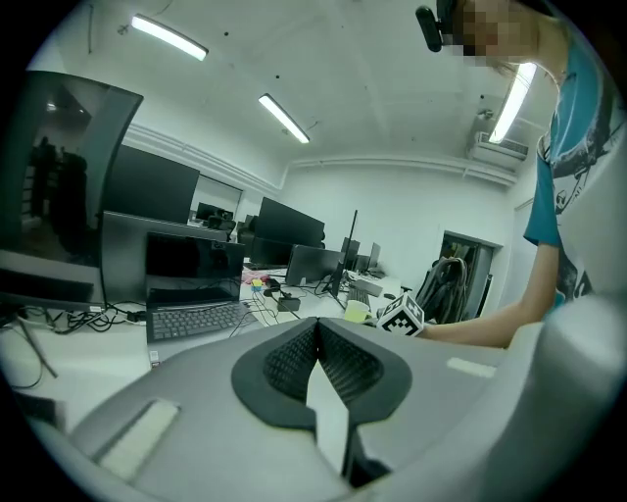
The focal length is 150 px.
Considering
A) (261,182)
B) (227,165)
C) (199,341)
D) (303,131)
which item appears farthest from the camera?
(261,182)

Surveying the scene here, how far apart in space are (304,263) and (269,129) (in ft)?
11.15

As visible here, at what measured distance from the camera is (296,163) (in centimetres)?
344.6

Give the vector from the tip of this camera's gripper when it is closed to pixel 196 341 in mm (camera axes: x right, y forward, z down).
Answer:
(-286, 145, 166)

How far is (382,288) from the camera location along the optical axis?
1.27 m

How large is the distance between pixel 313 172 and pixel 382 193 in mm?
1697

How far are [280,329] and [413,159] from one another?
10.186 feet

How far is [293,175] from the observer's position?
358.5cm

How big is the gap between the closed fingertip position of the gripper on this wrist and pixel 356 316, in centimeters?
51.8

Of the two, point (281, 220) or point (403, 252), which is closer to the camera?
point (281, 220)

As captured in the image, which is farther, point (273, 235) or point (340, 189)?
point (340, 189)

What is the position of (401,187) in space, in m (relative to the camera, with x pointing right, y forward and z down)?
(1.591, 2.419, -1.117)

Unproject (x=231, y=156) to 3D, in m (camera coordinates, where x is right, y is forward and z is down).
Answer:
(-1.680, 2.459, -1.835)

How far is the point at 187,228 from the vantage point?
13.82 inches

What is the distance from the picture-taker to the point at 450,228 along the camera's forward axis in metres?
1.97

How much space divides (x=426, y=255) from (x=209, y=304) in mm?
2791

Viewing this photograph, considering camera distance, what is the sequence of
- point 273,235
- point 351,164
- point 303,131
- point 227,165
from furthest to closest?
point 351,164, point 227,165, point 303,131, point 273,235

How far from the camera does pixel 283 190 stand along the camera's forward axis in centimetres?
366.3

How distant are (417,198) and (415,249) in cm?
92.2

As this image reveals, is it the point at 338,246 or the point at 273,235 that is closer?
the point at 273,235

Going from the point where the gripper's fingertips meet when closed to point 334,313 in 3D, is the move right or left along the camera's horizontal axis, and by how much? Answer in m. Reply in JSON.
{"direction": "right", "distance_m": 0.080}

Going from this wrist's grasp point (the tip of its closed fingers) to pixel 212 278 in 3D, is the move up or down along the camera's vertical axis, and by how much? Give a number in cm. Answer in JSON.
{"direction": "down", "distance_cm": 4.7}

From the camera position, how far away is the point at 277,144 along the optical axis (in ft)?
10.39

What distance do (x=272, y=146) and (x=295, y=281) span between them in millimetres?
3599

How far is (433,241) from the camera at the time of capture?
2094 mm

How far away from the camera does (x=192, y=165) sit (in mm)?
2095

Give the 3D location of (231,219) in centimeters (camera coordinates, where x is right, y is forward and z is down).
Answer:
(-153.6, 247.7, -52.6)
